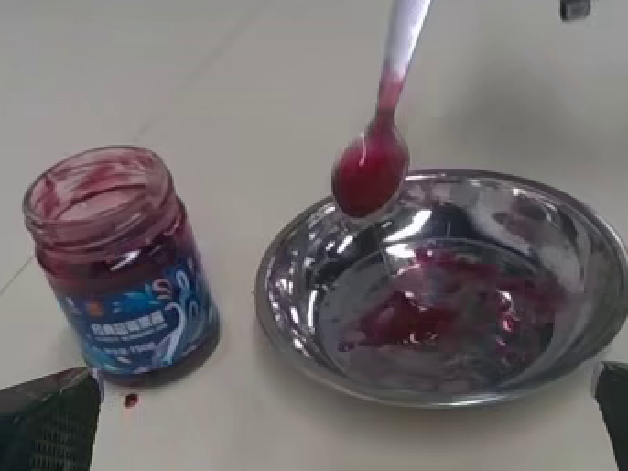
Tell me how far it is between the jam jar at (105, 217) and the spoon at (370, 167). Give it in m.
0.111 meters
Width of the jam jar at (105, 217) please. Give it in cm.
5.1 centimeters
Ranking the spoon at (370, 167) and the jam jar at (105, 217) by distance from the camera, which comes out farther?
the spoon
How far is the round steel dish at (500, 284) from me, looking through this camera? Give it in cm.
28.4 centimeters
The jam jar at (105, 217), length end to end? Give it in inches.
3.5 inches
